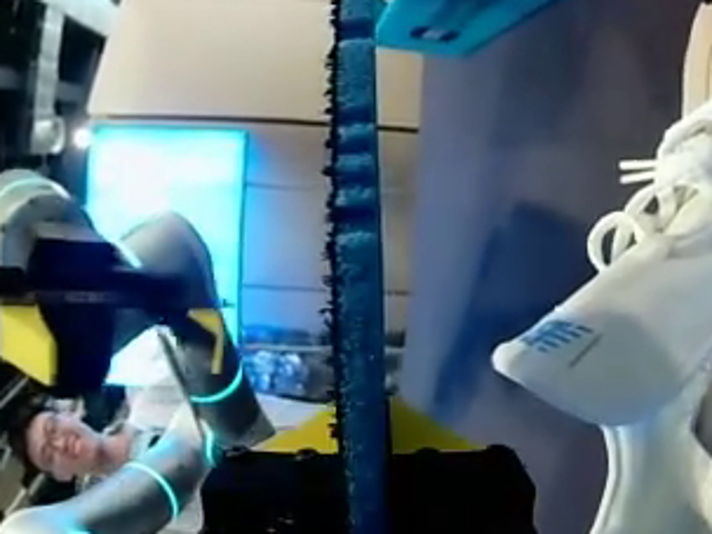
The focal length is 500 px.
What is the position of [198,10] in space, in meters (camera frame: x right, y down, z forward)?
(-0.714, -1.124, 1.915)

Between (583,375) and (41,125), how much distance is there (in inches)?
240.39

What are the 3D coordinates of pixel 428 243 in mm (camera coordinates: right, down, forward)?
(124, -39, 838)

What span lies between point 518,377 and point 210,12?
2.231 metres

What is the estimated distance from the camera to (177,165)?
5.796 ft

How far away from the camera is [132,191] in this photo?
1756 mm

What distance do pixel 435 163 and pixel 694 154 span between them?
2.214 ft

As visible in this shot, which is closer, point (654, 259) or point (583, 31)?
point (654, 259)

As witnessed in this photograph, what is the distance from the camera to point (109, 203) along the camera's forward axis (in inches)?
68.79

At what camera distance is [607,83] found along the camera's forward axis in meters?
0.326

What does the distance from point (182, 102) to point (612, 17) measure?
1845 mm

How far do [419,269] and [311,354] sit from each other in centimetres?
146.1

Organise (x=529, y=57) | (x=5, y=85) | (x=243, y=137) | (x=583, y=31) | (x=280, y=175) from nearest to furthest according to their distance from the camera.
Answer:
(x=583, y=31) → (x=529, y=57) → (x=243, y=137) → (x=280, y=175) → (x=5, y=85)

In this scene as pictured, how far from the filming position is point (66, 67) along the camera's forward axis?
16.470 feet

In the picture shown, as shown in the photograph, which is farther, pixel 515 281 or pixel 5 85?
pixel 5 85

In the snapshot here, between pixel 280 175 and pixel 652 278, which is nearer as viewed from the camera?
pixel 652 278

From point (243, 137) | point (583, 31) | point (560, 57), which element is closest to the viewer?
point (583, 31)

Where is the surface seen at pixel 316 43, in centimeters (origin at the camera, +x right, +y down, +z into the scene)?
(-17.6, -94.9, 195.9)

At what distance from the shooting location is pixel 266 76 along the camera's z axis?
1909 millimetres

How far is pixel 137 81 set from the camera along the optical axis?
1.832 meters

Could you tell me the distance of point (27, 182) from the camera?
1.146ft

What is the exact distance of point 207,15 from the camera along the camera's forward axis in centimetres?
191.8

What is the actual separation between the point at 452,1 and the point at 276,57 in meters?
1.671
